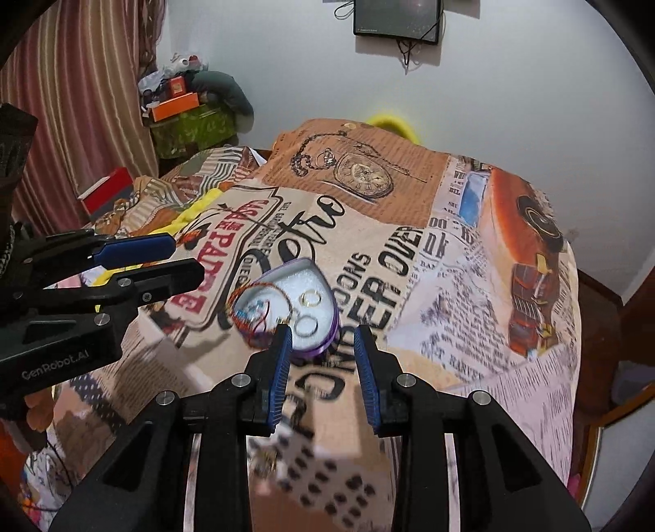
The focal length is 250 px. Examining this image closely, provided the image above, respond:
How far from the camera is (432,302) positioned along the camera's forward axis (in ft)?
0.84

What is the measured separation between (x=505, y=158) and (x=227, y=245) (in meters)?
1.33

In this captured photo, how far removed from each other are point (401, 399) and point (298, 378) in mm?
148

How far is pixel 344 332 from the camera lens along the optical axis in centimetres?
24.8

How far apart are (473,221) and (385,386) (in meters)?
0.51

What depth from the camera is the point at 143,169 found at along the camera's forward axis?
1.35m

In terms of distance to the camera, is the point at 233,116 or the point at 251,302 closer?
the point at 251,302

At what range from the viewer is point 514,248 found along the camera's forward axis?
400 millimetres

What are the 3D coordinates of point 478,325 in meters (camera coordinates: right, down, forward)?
(0.180, 0.062, 0.241)

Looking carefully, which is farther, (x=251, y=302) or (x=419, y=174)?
(x=419, y=174)

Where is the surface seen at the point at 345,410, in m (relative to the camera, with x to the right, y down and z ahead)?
(0.020, 0.106, 0.172)

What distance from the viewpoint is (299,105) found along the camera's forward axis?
49.32 inches

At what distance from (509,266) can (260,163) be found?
2.800 feet

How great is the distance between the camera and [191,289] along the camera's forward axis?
0.12 m

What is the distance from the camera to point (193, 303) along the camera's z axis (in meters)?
0.27

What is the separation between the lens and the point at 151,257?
5.63 inches

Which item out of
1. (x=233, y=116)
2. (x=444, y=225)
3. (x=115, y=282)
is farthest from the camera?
(x=233, y=116)
